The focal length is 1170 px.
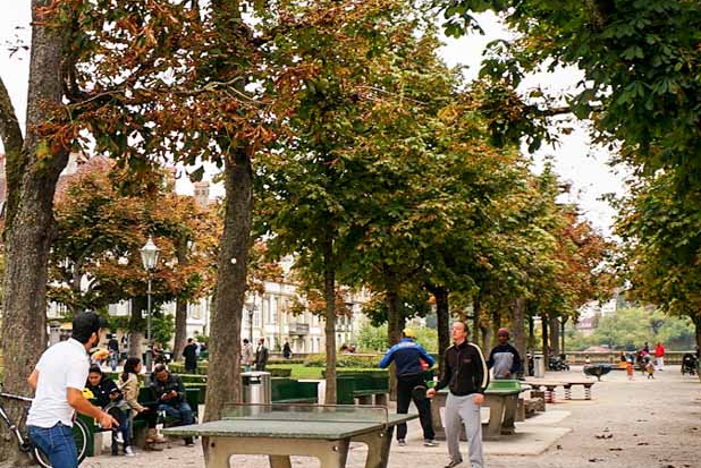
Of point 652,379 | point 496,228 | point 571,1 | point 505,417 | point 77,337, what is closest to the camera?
point 77,337

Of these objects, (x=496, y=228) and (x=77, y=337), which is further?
(x=496, y=228)

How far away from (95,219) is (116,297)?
4.38m

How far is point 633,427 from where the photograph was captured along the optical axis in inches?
936

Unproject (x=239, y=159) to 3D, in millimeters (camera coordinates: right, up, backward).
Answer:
(-1865, 1263, -19683)

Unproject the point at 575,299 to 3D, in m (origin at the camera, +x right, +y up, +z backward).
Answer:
(11.60, -3.38, -60.61)

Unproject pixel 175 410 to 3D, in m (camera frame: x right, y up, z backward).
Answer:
(-2.93, -2.96, -19.62)

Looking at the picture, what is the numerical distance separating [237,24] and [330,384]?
353 inches

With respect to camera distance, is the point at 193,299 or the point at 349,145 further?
the point at 193,299

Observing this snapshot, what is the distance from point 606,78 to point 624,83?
210 millimetres

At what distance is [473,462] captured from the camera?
1460cm

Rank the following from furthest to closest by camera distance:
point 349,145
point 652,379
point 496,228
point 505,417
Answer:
1. point 652,379
2. point 496,228
3. point 349,145
4. point 505,417

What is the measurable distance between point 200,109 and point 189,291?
44.0 m

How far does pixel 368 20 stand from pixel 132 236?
36.9 metres

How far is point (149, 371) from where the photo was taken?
3741 cm

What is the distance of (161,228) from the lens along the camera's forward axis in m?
56.7

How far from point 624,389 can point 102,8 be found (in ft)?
111

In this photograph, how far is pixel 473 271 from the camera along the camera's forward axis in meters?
33.0

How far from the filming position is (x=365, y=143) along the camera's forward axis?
74.9 ft

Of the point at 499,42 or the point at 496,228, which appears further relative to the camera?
the point at 496,228

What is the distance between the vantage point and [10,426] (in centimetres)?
1558

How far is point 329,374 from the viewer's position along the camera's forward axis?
25.7 meters

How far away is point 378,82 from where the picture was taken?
22529 mm
